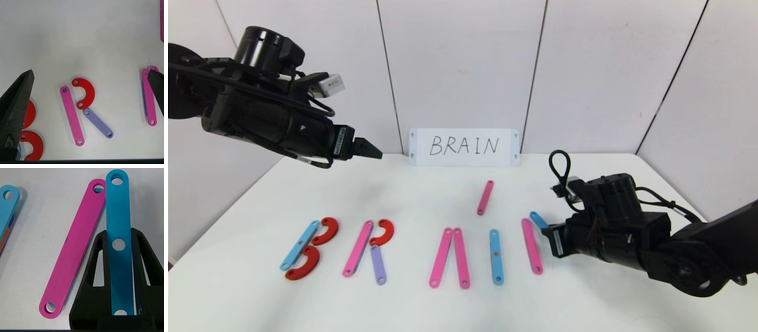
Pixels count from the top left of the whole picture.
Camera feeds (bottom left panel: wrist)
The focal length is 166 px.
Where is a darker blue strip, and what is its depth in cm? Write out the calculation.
Position in the image: (119, 225)
Endpoints: (115, 169), (123, 309)
Size in the image = sqrt((123 - 115)^2 + (309 - 169)^2) = 140 px
Real size ≈ 10.6 cm
Distance from the camera = focal length * real size / size in the image = 166 * 10.6 / 140 = 12.6 cm
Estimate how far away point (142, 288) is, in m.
0.08
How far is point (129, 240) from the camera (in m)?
0.12
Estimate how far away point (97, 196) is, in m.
0.15
